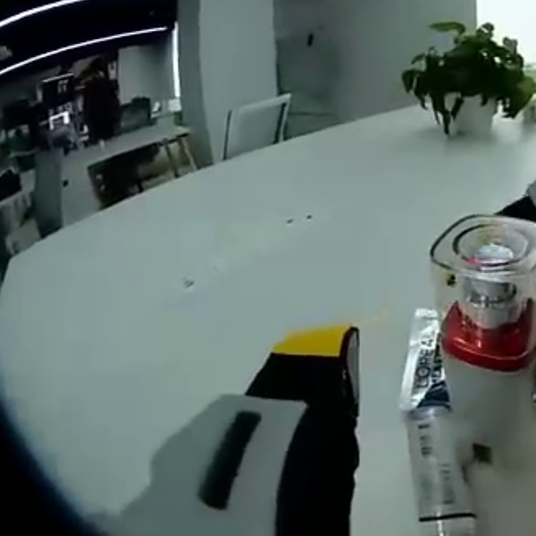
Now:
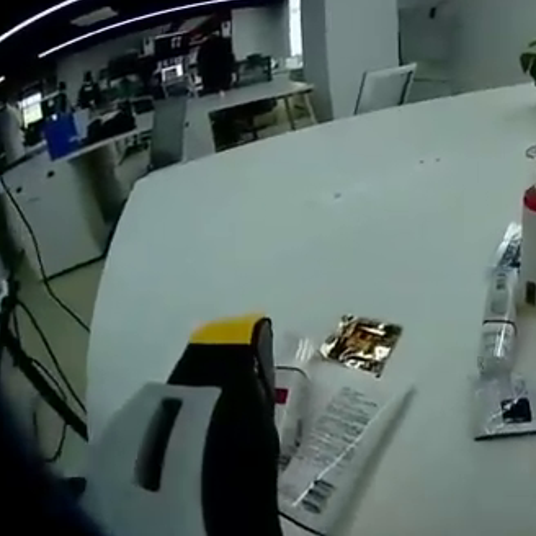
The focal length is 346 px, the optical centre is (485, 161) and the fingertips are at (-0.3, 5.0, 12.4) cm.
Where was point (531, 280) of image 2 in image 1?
[481, 443]
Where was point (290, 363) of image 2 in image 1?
out of view
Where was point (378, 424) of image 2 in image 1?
out of view
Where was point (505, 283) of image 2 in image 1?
[435, 443]
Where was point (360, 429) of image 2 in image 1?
out of view
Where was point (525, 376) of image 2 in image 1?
out of view
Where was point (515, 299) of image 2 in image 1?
[460, 463]
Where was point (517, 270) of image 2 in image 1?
[447, 410]
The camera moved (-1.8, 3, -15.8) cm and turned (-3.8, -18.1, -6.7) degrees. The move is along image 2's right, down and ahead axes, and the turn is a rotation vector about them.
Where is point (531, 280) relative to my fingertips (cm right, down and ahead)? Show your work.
Same point in image 1: (481, 443)
Lens distortion: too large to triangulate
Depth ≈ 30.0 cm
Right of the camera ≈ 4.3 cm
Down from the camera ≈ 10.8 cm
Offset = (right, down, depth) - fingertips = (4.3, 10.8, 30.0) - (-0.3, 5.0, 12.4) = (4.6, 5.8, 17.6) cm
Between the fingers? no
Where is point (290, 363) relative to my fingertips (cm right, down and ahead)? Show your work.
Same point in image 1: out of view, so can't triangulate
Depth ≈ 21.1 cm
Right of the camera ≈ -15.8 cm
Down from the camera ≈ 16.4 cm
Offset = (right, down, depth) - fingertips = (-15.8, 16.4, 21.1) - (-0.3, 5.0, 12.4) = (-15.5, 11.4, 8.7) cm
Between the fingers? no
